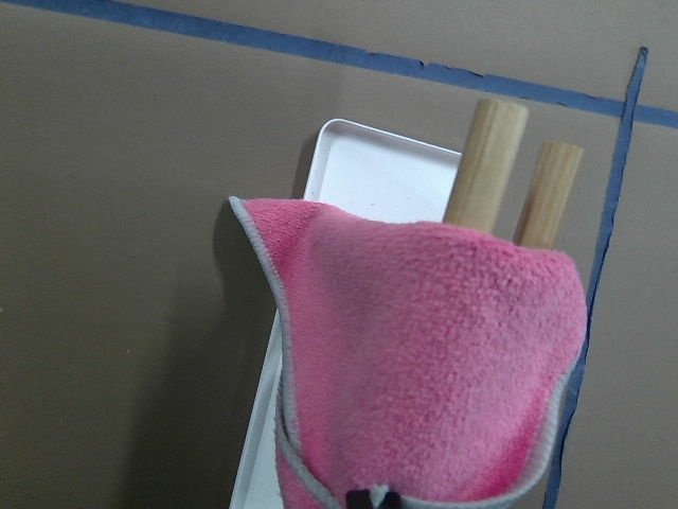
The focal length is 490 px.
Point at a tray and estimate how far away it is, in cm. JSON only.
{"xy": [382, 175], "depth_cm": 27.9}
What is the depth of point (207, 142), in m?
0.26
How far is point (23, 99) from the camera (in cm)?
24.1
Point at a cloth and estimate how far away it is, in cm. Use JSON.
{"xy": [434, 336], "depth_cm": 14.5}
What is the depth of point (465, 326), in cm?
14.3
